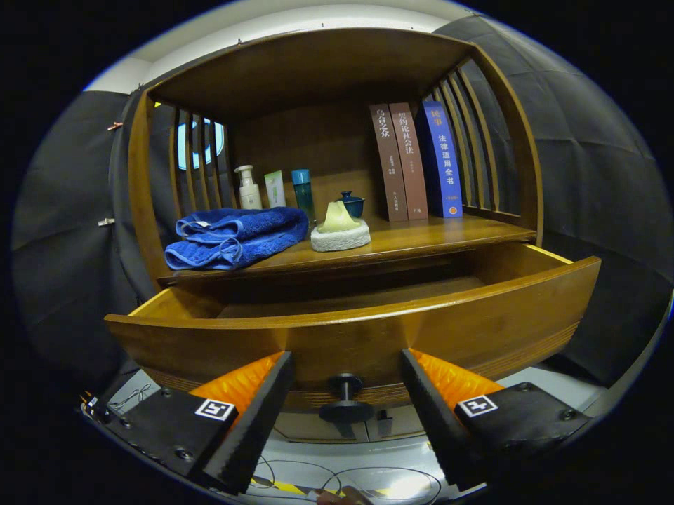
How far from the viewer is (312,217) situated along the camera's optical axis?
50.2 centimetres

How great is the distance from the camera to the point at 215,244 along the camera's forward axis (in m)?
0.264

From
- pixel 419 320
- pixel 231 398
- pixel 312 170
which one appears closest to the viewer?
pixel 231 398

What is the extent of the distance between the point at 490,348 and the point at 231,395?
0.563 feet

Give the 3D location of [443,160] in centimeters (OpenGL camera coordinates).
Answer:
(18.9, 19.3, -35.3)

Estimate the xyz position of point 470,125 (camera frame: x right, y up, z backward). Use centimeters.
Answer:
(24.2, 27.7, -30.9)

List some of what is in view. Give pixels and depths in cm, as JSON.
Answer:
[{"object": "small dark lidded pot", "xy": [352, 203], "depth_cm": 44.6}, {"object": "teal bottle", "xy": [302, 189], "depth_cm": 47.1}, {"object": "white pump bottle", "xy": [248, 188], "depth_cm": 46.5}]

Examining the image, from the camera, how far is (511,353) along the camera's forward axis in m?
0.130

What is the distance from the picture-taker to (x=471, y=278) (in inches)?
13.69

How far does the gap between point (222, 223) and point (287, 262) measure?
0.123m

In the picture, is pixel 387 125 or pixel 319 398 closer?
pixel 319 398

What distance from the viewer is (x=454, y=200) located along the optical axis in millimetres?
375

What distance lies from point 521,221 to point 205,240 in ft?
1.413

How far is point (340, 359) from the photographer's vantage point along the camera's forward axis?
13.1 cm

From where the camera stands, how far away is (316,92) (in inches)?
16.47

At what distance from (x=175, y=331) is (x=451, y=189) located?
17.82 inches

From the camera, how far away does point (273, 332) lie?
128 mm

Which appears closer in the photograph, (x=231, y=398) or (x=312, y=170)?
(x=231, y=398)
